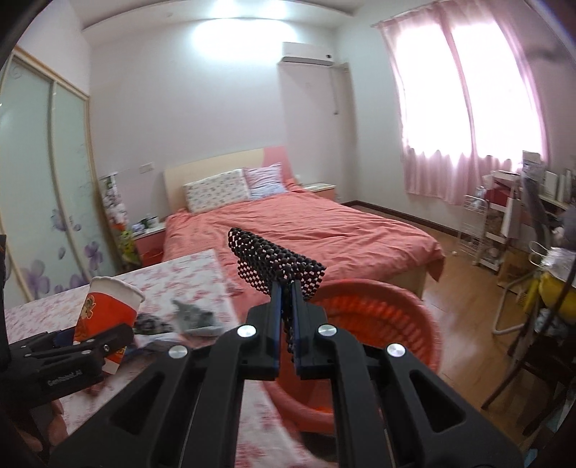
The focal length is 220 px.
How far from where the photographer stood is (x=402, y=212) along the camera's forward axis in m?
2.626

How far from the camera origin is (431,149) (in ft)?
6.302

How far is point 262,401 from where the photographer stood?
19.8 centimetres

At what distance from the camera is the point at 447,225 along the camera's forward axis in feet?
6.646

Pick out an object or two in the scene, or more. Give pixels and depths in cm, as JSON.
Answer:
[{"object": "bed", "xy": [302, 230], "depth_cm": 139.9}, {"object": "air conditioner", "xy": [306, 58], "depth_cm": 227.5}]

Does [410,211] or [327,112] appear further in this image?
[327,112]

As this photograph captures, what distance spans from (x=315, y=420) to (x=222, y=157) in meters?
2.578

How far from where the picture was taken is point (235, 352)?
0.067 m

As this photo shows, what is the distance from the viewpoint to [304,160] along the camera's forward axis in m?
2.891

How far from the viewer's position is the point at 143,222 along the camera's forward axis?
6.999 ft

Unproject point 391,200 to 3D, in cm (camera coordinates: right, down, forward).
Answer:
(141.9, -46.7, 274.4)

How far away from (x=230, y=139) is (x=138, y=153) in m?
1.139

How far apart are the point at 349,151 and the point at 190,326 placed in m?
3.356

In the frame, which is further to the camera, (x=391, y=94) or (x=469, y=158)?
(x=391, y=94)

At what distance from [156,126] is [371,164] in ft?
9.363

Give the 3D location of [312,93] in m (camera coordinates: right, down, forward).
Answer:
(0.358, -1.983, 2.641)

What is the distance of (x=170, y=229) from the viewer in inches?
73.79

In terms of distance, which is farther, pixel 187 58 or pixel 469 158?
pixel 187 58
